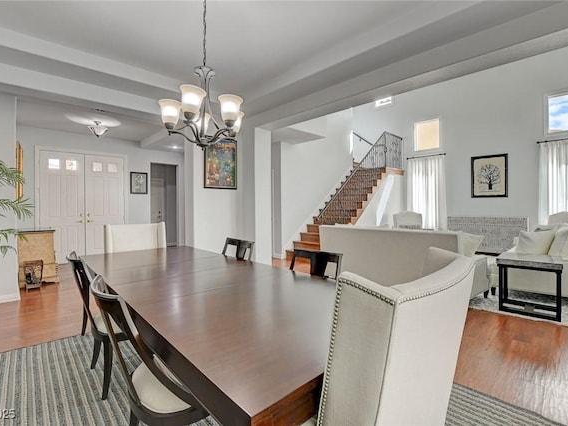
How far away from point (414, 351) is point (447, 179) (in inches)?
324

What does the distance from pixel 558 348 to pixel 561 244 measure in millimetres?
1627

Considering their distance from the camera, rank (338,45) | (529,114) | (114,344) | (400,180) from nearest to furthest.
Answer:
(114,344) < (338,45) < (529,114) < (400,180)

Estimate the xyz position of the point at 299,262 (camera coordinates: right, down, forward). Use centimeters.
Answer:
(31, 101, 622)

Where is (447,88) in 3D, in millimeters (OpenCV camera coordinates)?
(4242, -3236, 7961)

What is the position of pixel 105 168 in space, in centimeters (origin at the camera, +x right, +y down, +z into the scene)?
(-382, -95, 642)

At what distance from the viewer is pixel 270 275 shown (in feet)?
6.18

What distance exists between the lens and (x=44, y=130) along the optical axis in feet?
18.6

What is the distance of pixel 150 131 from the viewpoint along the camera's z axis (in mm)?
5913

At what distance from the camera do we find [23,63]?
2.91 metres

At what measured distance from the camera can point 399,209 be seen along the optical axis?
8.50m

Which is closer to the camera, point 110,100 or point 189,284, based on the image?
point 189,284

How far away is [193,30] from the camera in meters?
2.65

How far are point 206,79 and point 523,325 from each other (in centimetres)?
358

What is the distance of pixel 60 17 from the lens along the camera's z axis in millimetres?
2422

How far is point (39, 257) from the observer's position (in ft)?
14.3

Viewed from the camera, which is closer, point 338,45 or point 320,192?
point 338,45

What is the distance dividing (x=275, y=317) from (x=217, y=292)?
1.51ft

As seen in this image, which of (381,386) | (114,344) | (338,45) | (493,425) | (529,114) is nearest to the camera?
(381,386)

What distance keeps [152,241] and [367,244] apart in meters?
2.50

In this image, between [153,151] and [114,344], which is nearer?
[114,344]

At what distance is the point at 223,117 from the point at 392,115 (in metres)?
7.88

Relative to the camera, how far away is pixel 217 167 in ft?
15.2
